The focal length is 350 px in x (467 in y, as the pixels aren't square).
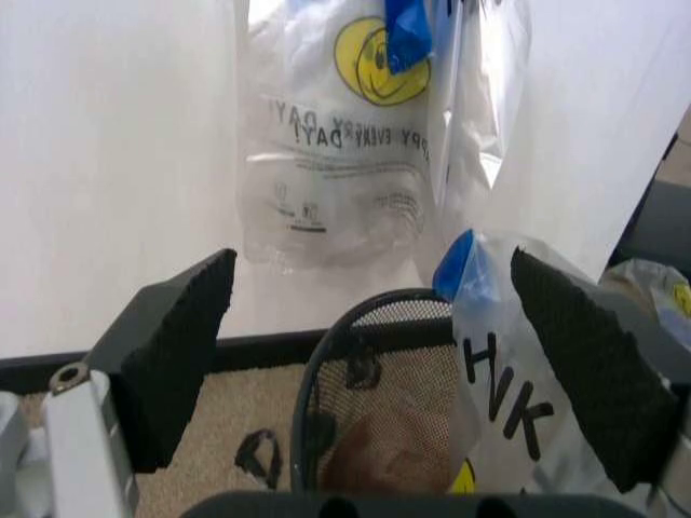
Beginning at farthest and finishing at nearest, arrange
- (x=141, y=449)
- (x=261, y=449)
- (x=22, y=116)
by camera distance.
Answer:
1. (x=261, y=449)
2. (x=22, y=116)
3. (x=141, y=449)

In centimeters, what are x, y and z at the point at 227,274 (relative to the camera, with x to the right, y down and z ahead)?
(-3.9, 0.3, 11.7)

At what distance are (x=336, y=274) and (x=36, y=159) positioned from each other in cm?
36.2

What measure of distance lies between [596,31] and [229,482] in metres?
0.643

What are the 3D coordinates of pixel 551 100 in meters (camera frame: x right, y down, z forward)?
(0.285, -0.166, 0.481)

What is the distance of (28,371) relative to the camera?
0.465 meters

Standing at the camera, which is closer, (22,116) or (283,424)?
(22,116)

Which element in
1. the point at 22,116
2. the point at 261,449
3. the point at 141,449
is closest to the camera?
the point at 141,449

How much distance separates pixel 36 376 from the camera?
0.470 m

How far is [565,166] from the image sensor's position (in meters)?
0.541

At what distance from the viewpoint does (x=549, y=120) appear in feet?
1.625

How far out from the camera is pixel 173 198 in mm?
413

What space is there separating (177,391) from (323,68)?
11.54 inches

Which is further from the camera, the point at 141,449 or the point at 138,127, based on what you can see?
the point at 138,127

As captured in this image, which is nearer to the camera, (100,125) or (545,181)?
(100,125)

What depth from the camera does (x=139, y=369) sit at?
0.073 metres

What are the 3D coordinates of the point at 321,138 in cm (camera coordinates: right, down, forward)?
(-2.3, -9.2, 34.9)

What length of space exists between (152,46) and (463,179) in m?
0.324

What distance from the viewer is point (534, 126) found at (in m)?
0.494

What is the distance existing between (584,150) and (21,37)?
69.9cm

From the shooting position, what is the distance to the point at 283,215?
0.372 meters

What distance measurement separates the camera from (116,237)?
417 millimetres

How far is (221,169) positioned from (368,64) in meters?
0.193
